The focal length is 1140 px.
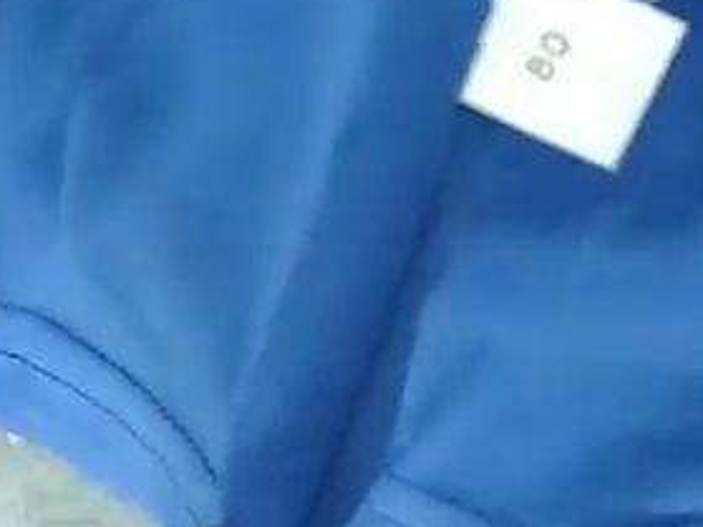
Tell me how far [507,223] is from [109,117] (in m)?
0.06

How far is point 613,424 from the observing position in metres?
0.16

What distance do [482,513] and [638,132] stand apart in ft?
0.20

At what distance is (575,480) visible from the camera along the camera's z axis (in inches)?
6.50

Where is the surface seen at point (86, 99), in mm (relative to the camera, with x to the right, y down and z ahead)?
(-36, -22, 157)

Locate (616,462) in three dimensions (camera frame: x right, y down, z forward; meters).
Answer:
(0.038, 0.029, 0.164)

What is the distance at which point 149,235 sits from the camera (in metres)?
0.15

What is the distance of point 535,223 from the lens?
155mm

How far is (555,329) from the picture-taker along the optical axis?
0.520 feet

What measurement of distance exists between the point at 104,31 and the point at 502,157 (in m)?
0.06

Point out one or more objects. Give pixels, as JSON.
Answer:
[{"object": "blue shirt", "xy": [283, 215]}]

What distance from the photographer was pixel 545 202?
0.15m

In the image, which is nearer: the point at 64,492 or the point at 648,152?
the point at 648,152

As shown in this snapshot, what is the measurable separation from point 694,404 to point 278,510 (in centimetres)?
6.5

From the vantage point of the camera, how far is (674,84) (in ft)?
0.49

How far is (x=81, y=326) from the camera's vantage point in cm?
16.8
